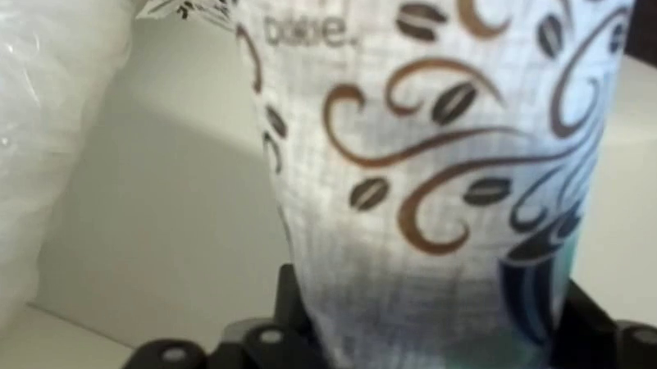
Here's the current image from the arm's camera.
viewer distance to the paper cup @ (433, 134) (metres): 0.102
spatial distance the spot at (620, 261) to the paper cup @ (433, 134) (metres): 0.466
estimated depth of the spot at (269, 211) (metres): 0.504
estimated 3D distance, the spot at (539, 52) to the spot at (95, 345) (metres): 0.482
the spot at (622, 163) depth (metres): 0.496
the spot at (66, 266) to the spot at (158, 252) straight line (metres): 0.083
